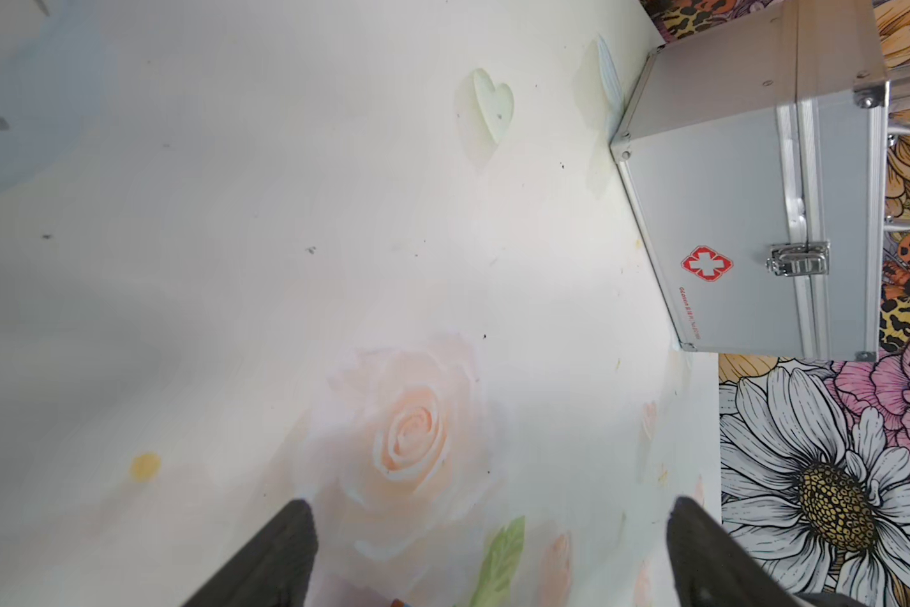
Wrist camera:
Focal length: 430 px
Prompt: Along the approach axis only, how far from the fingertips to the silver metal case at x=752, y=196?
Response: 0.247 metres.

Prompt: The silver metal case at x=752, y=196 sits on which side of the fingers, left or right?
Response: Pretty sure it's right.

